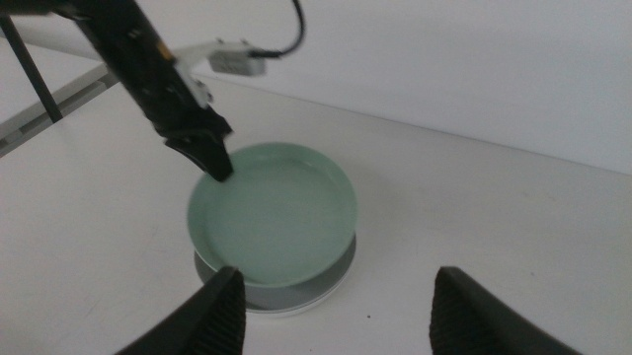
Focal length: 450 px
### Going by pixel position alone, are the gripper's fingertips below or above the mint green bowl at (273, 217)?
below

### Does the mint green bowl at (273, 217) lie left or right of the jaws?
left

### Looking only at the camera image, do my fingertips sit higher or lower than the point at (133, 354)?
higher

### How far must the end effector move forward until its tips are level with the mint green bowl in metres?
0.375

